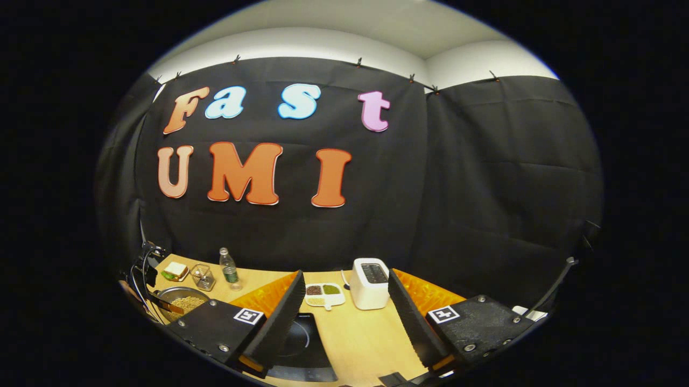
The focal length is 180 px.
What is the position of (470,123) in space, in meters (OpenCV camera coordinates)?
(0.550, -0.370, 0.538)

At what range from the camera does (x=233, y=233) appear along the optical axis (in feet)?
2.166

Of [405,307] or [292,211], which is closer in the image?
[405,307]

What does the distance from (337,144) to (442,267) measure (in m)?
0.828

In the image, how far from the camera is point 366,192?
754mm

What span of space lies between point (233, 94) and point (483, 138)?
42.87 inches

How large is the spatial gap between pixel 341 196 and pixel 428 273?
0.670m

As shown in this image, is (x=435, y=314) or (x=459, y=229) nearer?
(x=435, y=314)

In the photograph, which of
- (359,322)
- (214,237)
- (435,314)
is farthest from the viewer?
(214,237)

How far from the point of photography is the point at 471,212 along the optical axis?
1.925ft

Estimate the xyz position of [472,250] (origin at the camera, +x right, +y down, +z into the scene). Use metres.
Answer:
(0.554, 0.264, 0.563)

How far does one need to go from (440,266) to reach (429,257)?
8.9cm

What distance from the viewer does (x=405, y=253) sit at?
3.025 feet

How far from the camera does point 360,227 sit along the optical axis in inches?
31.51

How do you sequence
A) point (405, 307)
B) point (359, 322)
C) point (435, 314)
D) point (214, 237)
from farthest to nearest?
point (214, 237) > point (359, 322) > point (405, 307) > point (435, 314)

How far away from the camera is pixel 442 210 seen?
0.730 metres

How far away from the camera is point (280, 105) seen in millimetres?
550

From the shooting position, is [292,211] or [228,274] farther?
[292,211]

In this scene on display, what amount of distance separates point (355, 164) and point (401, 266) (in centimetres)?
75.4

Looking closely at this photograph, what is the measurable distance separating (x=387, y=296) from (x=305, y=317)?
29.4cm

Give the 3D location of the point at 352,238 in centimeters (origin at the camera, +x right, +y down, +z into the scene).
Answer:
(3.5, 22.6, 81.0)

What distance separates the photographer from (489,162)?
495 millimetres

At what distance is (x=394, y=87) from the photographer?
2.101 feet
